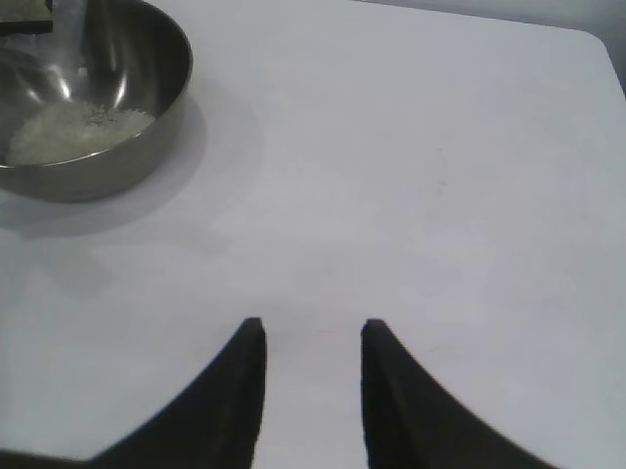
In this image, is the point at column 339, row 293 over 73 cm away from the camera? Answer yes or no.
no
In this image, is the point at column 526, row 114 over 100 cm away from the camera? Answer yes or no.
no
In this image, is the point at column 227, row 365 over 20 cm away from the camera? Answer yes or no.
no
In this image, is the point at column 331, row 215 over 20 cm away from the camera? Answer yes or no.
yes
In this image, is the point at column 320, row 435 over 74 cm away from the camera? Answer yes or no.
no
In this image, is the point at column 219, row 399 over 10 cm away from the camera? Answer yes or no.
no
